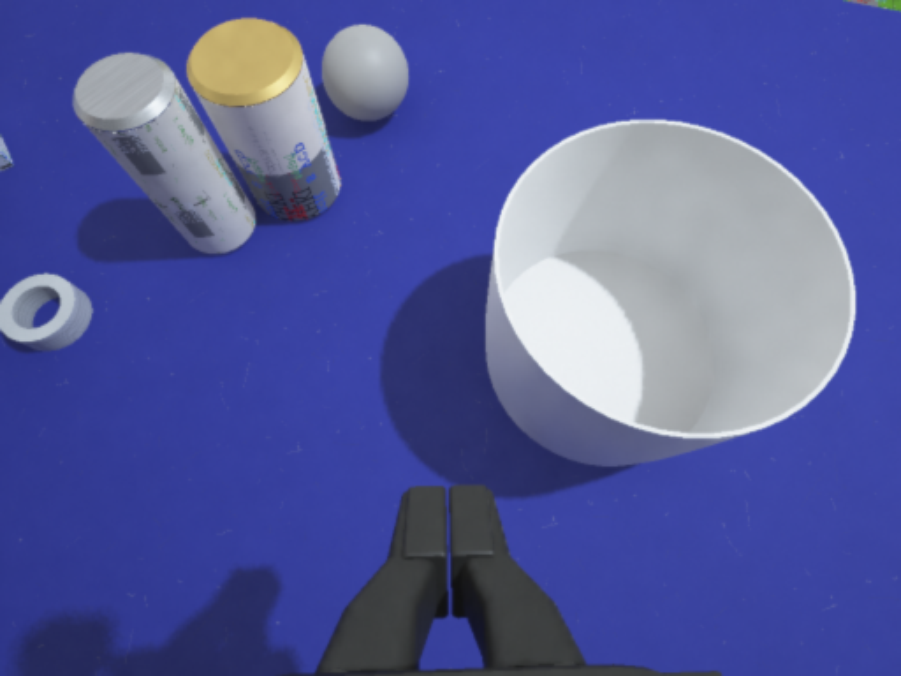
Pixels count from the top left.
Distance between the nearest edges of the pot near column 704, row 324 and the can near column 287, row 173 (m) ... 0.144
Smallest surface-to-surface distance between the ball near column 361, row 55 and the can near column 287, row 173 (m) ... 0.030
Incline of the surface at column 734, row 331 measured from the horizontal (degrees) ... 87
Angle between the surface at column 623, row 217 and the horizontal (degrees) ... 87
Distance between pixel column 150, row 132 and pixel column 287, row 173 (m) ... 0.087
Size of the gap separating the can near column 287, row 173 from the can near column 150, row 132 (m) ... 0.005
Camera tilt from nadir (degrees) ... 21
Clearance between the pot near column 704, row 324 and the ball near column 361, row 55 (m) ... 0.161
